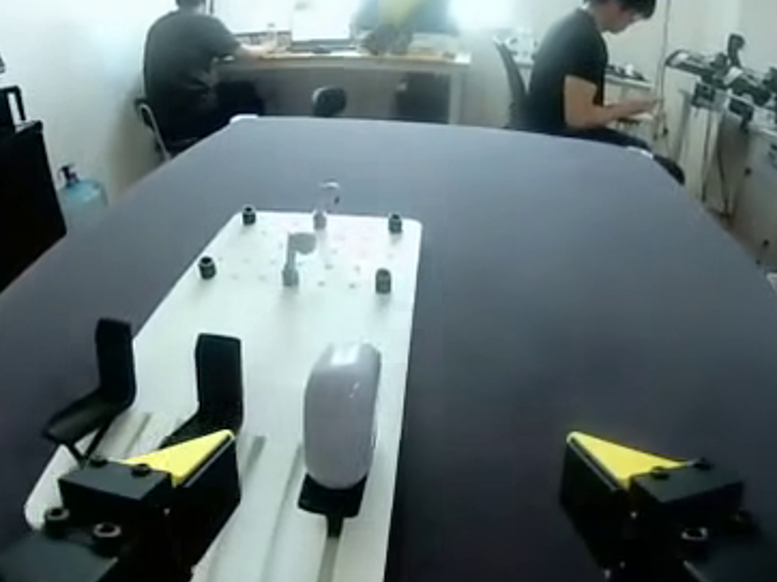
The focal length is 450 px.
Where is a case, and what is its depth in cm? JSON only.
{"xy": [342, 415], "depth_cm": 13.6}
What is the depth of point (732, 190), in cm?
162.4
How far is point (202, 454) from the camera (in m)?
0.087
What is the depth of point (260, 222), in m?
0.356
